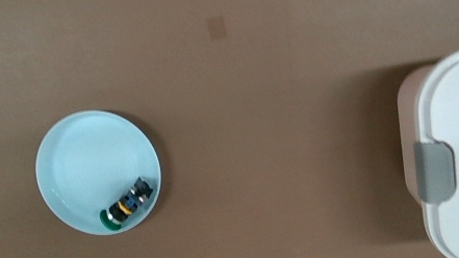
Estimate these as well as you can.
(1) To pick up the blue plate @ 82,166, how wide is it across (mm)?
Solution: About 185 millimeters
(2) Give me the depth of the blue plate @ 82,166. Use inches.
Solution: About 23.5 inches
